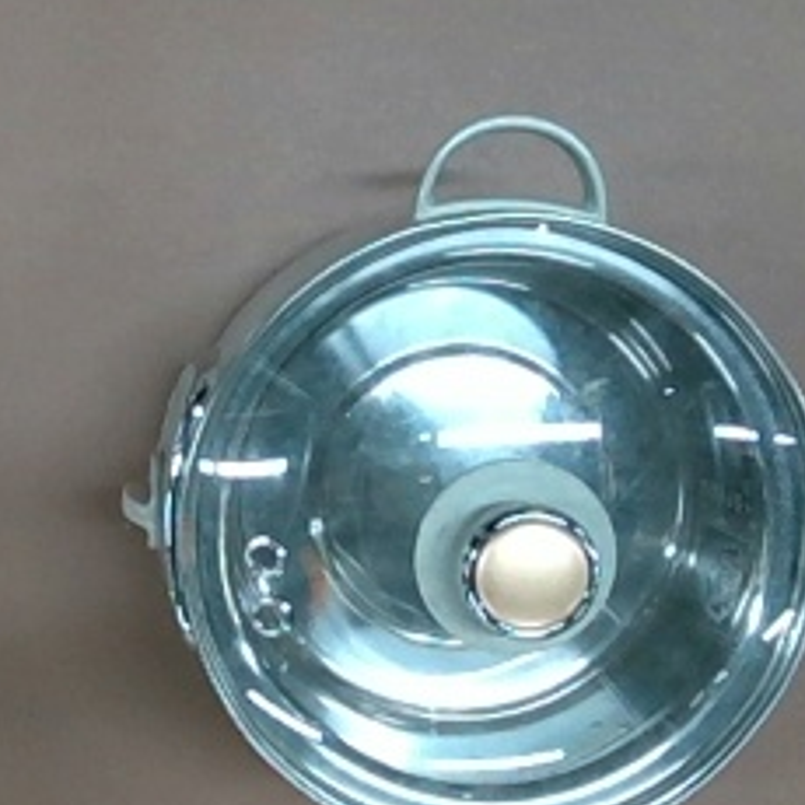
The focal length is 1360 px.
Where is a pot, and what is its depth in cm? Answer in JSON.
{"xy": [484, 505], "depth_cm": 46.0}
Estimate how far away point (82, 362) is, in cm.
62.6
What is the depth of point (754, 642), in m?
0.522
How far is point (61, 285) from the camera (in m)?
0.622
